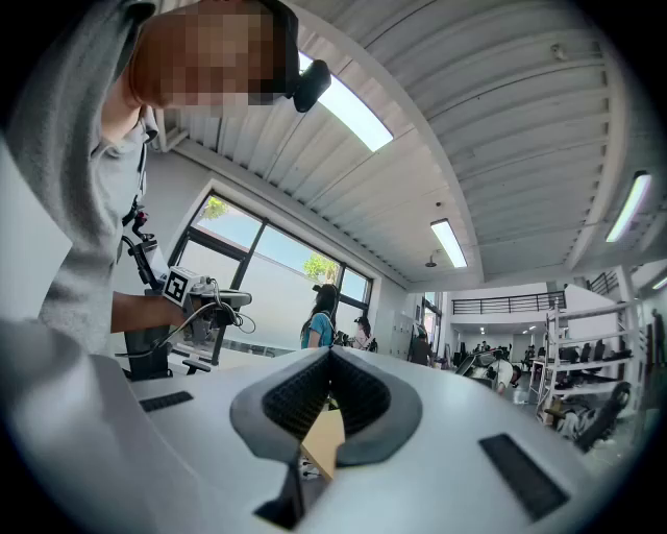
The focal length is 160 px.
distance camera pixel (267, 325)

2.10 meters

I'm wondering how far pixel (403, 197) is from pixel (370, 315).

2.37 meters

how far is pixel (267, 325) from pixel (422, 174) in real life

2.69 meters

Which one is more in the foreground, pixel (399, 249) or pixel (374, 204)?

Pixel (374, 204)

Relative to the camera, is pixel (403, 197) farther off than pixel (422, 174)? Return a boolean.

True

